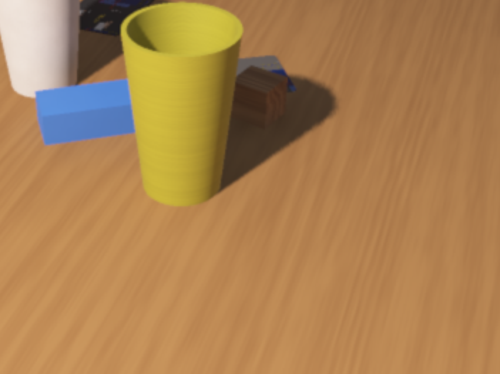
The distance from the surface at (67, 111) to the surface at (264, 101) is 12.6 cm.
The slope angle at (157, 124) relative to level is 84°.
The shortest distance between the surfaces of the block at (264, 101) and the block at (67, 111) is 6.2 cm.
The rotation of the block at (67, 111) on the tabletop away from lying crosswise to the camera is 18°.
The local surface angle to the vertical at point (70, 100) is 90°.
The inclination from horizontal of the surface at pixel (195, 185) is 84°.
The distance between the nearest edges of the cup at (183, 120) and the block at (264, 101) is 5.5 cm.
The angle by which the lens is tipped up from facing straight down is 55°.
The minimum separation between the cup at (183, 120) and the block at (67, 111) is 3.9 cm.
